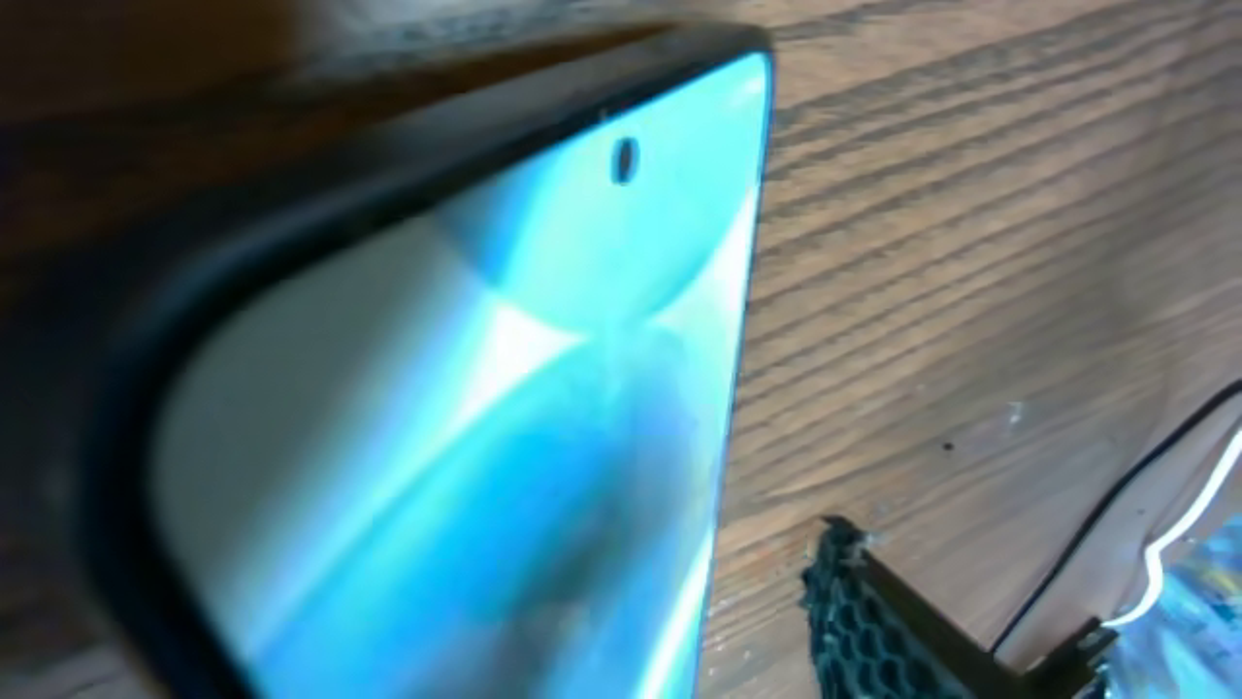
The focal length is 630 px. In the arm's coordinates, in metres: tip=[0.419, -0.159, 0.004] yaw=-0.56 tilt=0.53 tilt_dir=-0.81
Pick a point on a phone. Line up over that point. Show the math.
Phone: pixel (398, 356)
Spot straight below the gripper: (575, 513)
Offset right in the image ≈ -0.023 m
Offset up in the image ≈ 0.047 m
Image right, in the arm's axes = (cos(yaw), sin(yaw)) = (cos(-0.56), sin(-0.56)) = (0.847, -0.531)
Image up, in the arm's axes = (-sin(yaw), cos(yaw)) = (0.531, 0.847)
Move = offset right * image right + offset up * image up = -0.023 * (0.847, -0.531) + 0.047 * (0.531, 0.847) = (0.005, 0.052) m
Goal = tip + move = (0.419, -0.159) + (0.005, 0.052) = (0.424, -0.107) m
Length of the move = sqrt(0.005^2 + 0.052^2) = 0.052 m
Lined up to begin with (within 0.02 m)? 0.052 >= 0.02, so no
